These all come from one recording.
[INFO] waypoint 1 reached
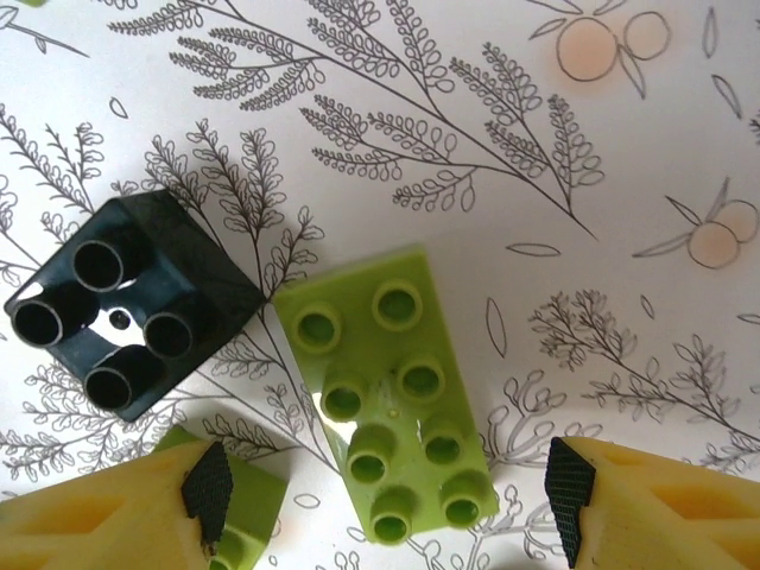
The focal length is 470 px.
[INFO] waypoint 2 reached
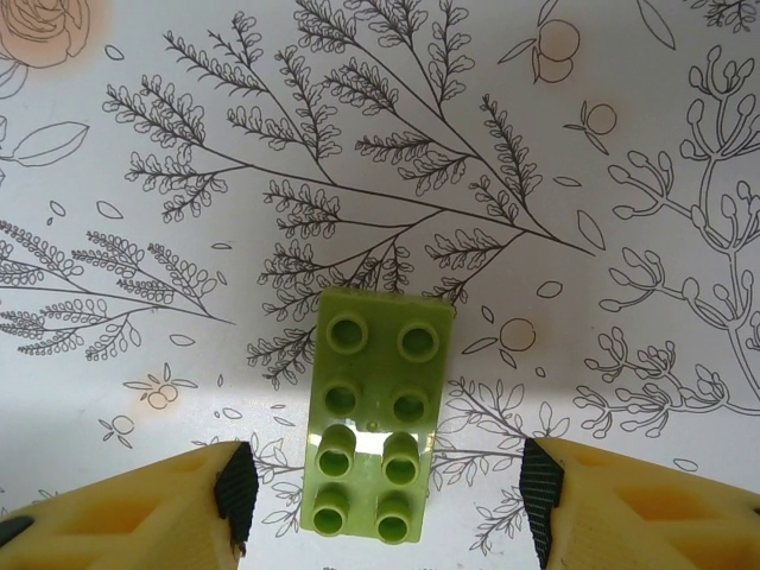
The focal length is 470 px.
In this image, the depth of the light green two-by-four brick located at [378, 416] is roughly 4.4 inches.
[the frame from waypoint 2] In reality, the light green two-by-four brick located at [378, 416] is 1.2 inches wide.
